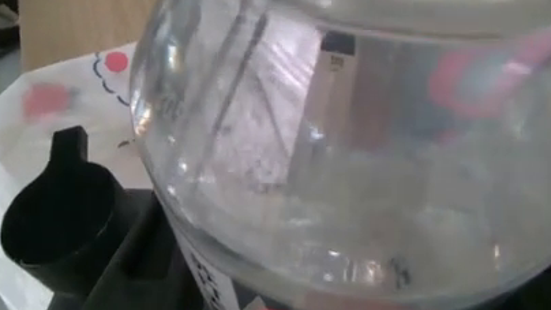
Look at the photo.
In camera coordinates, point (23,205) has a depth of 0.12 metres.
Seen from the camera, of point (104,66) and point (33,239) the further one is point (104,66).
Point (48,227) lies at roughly 0.12 metres from the camera.
